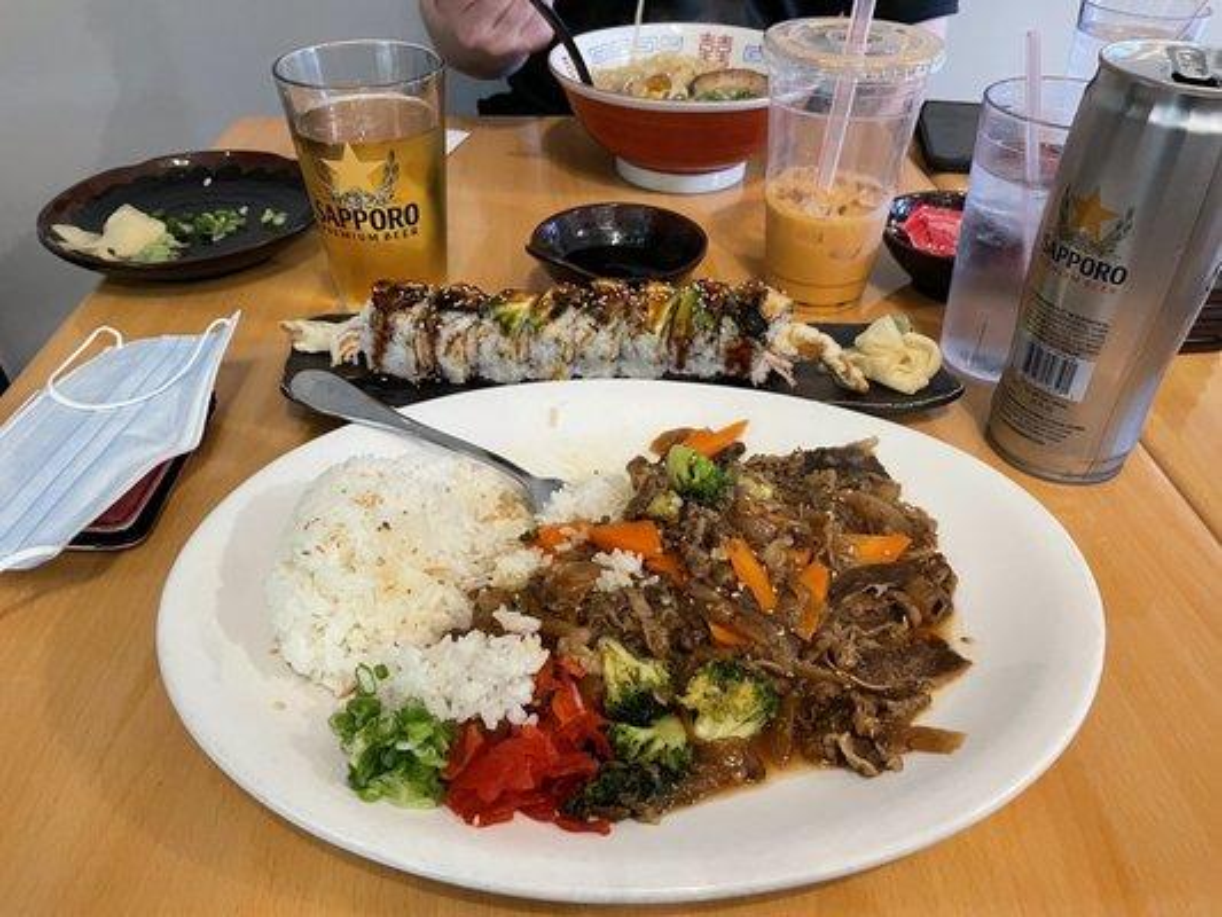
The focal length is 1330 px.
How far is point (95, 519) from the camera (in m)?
0.567
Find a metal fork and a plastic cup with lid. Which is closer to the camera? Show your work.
Metal fork: pixel (395, 422), depth ≈ 61.0 cm
Plastic cup with lid: pixel (837, 147), depth ≈ 73.8 cm
Compare the depths: 61.0 < 73.8
Closer: metal fork
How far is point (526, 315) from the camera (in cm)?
67.0
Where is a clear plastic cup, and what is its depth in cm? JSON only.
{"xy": [1003, 221], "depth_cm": 67.1}
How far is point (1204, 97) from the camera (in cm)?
51.9
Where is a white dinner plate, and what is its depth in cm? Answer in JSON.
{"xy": [714, 835], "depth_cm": 46.3}
